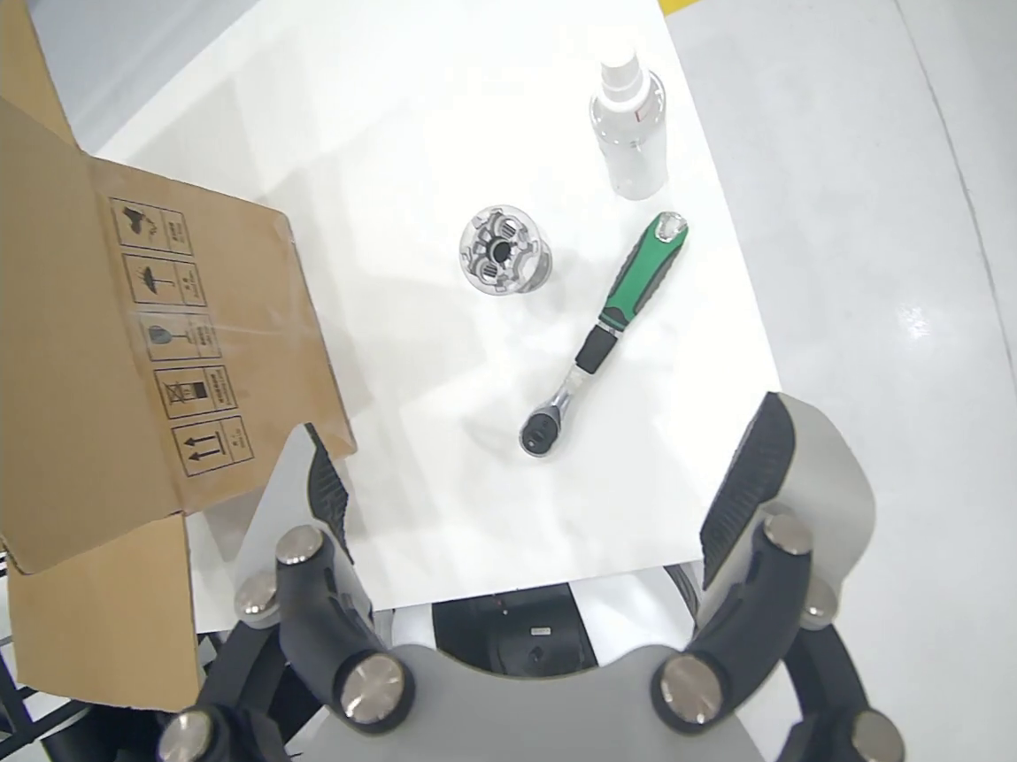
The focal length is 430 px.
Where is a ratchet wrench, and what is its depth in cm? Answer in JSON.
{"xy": [612, 328], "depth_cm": 31.3}
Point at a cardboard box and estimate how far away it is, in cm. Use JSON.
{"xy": [175, 310], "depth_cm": 28.4}
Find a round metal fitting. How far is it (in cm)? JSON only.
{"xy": [506, 252], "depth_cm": 28.7}
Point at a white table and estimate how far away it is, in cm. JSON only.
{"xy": [397, 71], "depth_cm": 34.7}
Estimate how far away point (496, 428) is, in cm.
36.7
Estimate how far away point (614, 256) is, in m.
0.32
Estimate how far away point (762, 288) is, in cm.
85.2
